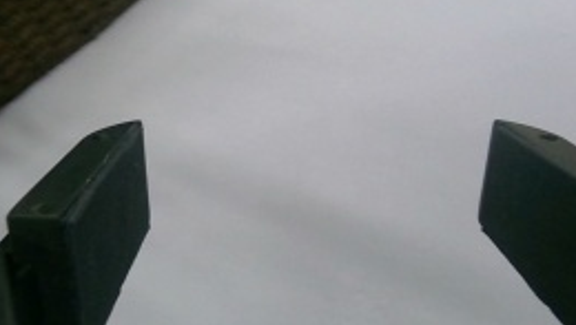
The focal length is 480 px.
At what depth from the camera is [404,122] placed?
281 millimetres

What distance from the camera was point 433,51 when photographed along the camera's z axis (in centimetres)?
31.0

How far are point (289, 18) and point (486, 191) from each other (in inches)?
11.09

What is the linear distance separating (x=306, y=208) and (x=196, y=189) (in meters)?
0.07

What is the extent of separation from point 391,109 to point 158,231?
15.3 centimetres

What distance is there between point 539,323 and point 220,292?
0.464ft

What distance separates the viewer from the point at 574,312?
82 mm

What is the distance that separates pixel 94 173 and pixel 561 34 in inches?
12.01

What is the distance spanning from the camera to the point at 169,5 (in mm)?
413

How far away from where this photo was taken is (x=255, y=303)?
0.24 m

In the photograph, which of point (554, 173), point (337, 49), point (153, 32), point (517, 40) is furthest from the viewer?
point (153, 32)

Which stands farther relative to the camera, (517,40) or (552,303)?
(517,40)

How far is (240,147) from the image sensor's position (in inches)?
11.71

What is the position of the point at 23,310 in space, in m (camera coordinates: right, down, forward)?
(-0.037, 0.021, 0.068)

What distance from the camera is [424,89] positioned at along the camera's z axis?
292mm

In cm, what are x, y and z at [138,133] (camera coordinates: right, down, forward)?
(-3.1, -0.6, 9.8)

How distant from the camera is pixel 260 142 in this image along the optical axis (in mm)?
296

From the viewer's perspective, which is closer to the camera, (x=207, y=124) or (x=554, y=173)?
(x=554, y=173)

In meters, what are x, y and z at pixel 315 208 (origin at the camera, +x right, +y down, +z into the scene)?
(0.014, 0.024, 0.260)

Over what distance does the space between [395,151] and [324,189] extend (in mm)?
45

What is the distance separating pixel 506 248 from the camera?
3.91 inches

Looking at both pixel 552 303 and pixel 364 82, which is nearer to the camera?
pixel 552 303

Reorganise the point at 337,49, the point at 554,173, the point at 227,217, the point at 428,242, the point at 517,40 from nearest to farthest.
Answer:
the point at 554,173 → the point at 428,242 → the point at 227,217 → the point at 517,40 → the point at 337,49
